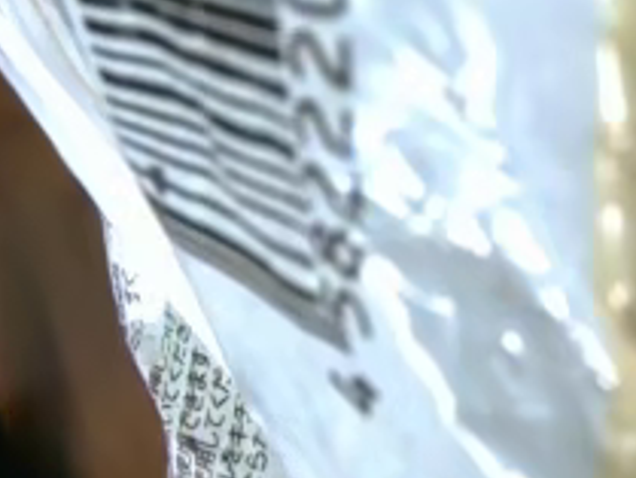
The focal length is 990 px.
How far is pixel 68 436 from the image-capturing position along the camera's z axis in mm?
481

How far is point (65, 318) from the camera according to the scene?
0.456 meters

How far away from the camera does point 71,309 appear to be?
449 millimetres

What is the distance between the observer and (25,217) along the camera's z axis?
473 millimetres

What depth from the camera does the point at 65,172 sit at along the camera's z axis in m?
0.426

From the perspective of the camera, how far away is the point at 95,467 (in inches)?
18.26

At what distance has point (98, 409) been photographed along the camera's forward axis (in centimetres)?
44.8

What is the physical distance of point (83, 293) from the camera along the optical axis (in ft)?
1.431
